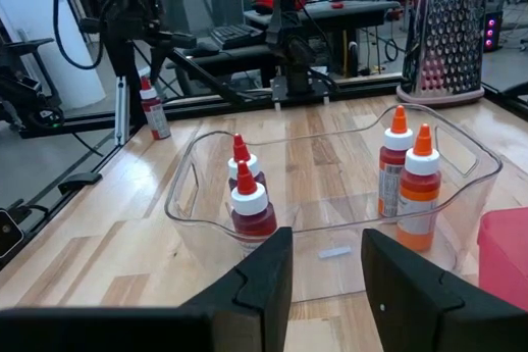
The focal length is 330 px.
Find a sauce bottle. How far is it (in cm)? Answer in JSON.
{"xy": [154, 110], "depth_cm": 63.4}
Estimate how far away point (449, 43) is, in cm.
59.2
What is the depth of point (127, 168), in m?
0.558
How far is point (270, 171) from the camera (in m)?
0.495
